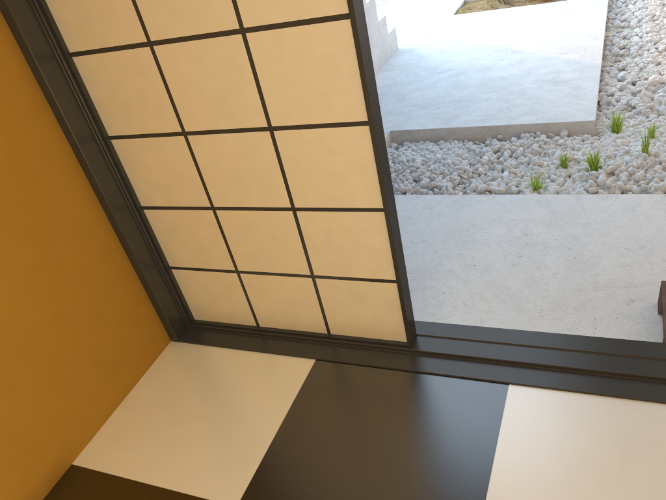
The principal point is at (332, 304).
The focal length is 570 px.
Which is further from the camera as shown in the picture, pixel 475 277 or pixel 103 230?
pixel 475 277

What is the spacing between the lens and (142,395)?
2081mm

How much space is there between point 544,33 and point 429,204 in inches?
99.1

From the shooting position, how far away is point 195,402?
199 cm

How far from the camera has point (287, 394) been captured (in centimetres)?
193

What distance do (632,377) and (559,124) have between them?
2.05 metres

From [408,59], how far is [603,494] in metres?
4.13

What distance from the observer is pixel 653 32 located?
4295 millimetres

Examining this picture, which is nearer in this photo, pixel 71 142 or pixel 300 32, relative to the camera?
pixel 300 32

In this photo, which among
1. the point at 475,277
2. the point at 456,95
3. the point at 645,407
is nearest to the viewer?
the point at 645,407

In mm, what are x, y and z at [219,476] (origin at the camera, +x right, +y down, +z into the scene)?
(-341, 516, 1725)

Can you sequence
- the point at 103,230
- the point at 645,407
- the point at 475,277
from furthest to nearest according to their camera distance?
1. the point at 475,277
2. the point at 103,230
3. the point at 645,407

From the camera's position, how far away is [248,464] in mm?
1737

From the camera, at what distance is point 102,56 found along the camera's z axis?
1.66 m

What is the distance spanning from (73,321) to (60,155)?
52 cm

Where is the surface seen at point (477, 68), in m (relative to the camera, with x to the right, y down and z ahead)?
(1.06, -1.73, 4.21)

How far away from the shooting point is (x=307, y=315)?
2.06 meters

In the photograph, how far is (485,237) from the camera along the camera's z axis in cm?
263

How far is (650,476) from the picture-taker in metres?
1.44

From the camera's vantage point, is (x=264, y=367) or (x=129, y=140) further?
(x=264, y=367)

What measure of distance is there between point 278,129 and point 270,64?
18 cm

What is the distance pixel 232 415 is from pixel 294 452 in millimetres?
291

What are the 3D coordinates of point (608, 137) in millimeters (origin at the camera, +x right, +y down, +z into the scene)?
(1513, -918, 3154)
